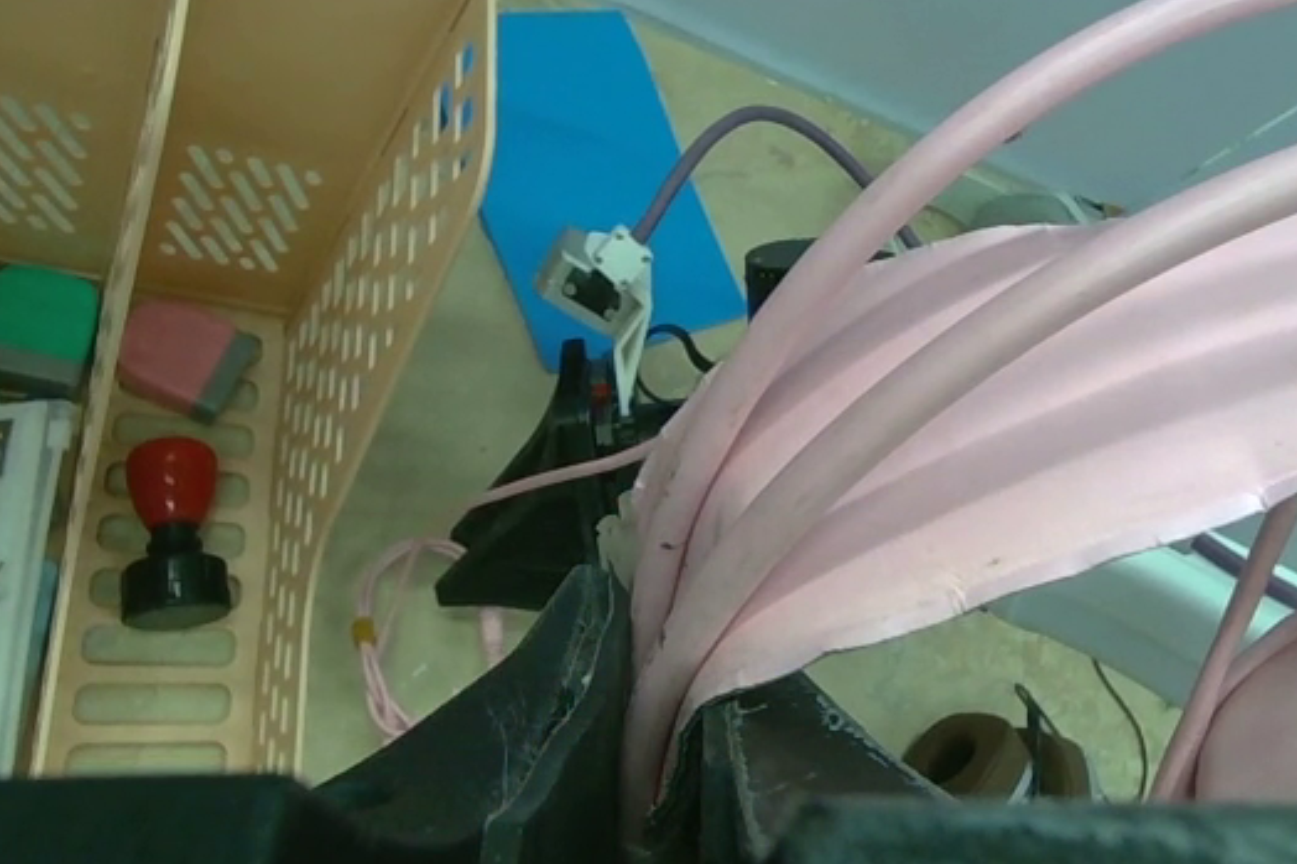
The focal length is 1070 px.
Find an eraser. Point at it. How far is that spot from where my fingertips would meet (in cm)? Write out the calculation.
Where the fingertips would meet: pixel (670, 589), depth ≈ 14.8 cm
Eraser: pixel (189, 355), depth ≈ 47.2 cm
Ahead = object depth - fingertip depth = 47.2 - 14.8 = 32.4 cm
Right of the fingertips ≈ -23.2 cm
Down from the fingertips ≈ -4.9 cm
Straight-line distance = sqrt(ahead^2 + right^2 + down^2) = sqrt(32.4^2 + (-23.2)^2 + (-4.9)^2) = 40.1 cm
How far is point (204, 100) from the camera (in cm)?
36.9
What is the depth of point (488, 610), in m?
0.534
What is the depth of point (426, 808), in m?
0.069
